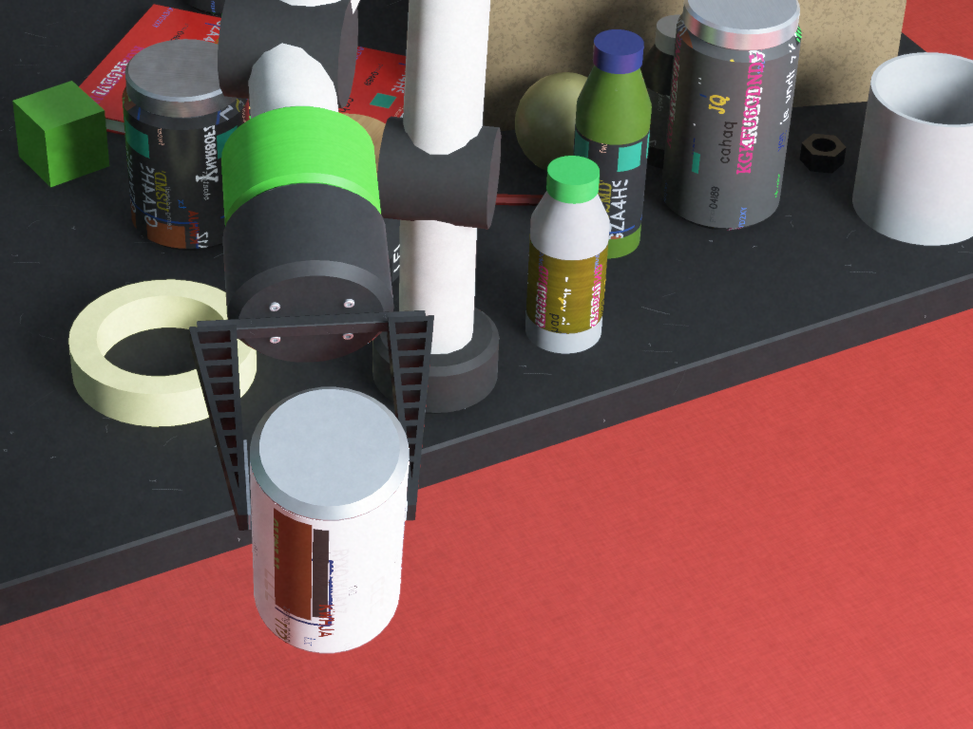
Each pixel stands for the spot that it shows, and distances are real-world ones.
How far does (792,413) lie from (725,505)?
17.0 cm

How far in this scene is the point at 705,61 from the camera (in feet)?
4.621

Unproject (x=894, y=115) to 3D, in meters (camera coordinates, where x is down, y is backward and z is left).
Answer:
(-0.155, -1.436, -0.253)

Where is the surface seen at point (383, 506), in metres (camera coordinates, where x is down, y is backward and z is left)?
(0.058, -0.948, 0.042)

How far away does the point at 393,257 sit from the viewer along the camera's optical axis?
4.631ft

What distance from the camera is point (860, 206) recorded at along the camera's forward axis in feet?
4.915

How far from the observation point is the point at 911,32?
3088mm

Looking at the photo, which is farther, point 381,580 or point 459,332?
point 459,332

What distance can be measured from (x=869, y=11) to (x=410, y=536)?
90.3 centimetres

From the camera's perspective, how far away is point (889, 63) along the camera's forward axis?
148.0cm

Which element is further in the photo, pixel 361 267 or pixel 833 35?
pixel 833 35

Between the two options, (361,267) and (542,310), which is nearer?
(361,267)

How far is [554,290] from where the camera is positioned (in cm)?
135.5

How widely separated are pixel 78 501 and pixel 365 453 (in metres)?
0.361

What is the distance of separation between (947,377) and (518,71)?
3.642ft

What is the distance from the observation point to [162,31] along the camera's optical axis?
5.361 feet

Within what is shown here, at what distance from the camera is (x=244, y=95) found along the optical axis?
116.2 centimetres

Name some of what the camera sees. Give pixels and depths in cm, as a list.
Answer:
- bottle [567,259]: 133.9 cm
- jar [178,142]: 139.3 cm
